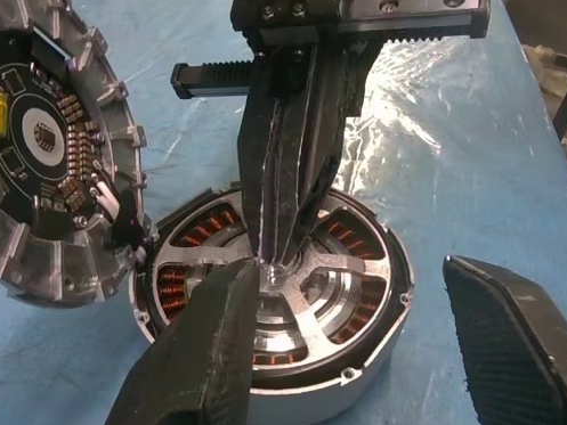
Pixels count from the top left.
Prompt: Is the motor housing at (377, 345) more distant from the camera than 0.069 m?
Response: yes

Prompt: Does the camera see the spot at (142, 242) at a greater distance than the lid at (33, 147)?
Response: yes

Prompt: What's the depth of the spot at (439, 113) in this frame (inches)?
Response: 12.1 in or so.

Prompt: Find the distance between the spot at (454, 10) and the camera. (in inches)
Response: About 5.1 in from the camera.

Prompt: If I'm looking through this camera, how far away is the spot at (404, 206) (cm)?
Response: I'd estimate 22.7 cm.

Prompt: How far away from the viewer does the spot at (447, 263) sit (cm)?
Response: Looks like 10.2 cm.

